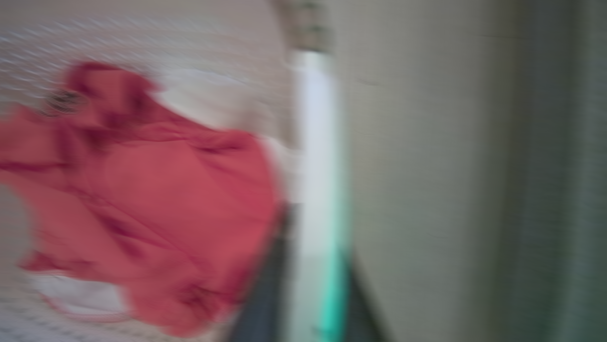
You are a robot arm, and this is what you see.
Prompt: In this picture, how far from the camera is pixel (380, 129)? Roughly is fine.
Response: The photo places pixel (380, 129) at a depth of 21 centimetres.

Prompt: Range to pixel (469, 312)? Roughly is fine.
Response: Looking through the camera, pixel (469, 312) is about 19 centimetres away.

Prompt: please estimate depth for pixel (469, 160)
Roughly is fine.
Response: From the lens, pixel (469, 160) is about 20 centimetres away.

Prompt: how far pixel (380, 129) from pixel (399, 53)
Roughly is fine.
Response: The straight-line distance between pixel (380, 129) and pixel (399, 53) is 7 centimetres.

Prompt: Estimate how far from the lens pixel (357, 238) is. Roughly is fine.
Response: The range from the camera to pixel (357, 238) is 21 centimetres.

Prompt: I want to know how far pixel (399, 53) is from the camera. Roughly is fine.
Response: The distance from the camera to pixel (399, 53) is 21 centimetres.

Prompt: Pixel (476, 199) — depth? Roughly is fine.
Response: Looking through the camera, pixel (476, 199) is about 20 centimetres away.

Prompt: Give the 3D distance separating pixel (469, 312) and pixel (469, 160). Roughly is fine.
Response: The distance from pixel (469, 312) to pixel (469, 160) is 13 centimetres.

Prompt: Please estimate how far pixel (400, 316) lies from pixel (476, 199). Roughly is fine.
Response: The direct distance between pixel (400, 316) and pixel (476, 199) works out to 12 centimetres.

